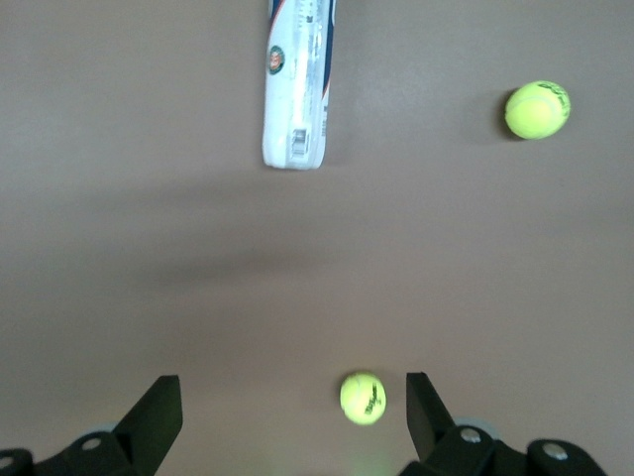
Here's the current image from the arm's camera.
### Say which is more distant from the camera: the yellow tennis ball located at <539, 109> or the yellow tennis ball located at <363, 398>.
The yellow tennis ball located at <363, 398> sits farther back.

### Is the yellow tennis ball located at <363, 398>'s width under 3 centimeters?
no

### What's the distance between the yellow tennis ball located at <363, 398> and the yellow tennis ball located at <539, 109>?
Looks like 43.5 centimeters.

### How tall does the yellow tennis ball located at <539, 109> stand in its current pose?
I'd say 5.8 centimeters.

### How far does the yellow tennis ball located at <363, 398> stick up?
I'd say 6.1 centimeters.

